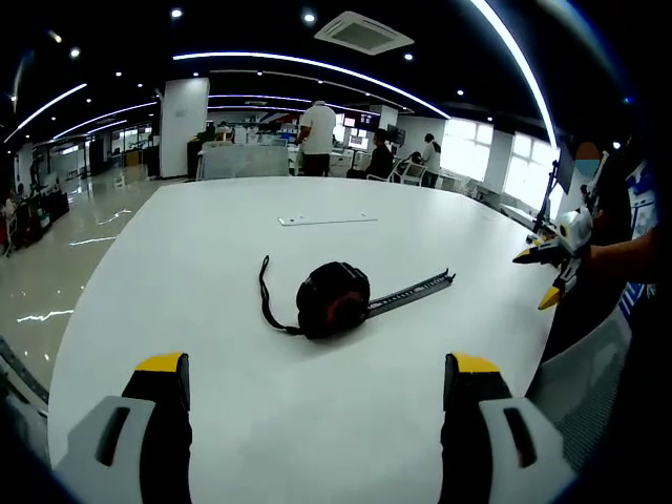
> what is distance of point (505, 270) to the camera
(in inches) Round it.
roughly 20 in
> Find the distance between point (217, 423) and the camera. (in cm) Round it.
roughly 14 cm
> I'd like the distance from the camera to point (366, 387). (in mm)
roughly 203 mm
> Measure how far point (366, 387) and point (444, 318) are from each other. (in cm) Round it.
roughly 18 cm
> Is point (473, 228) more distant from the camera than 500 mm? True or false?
true
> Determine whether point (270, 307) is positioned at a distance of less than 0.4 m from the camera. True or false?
true
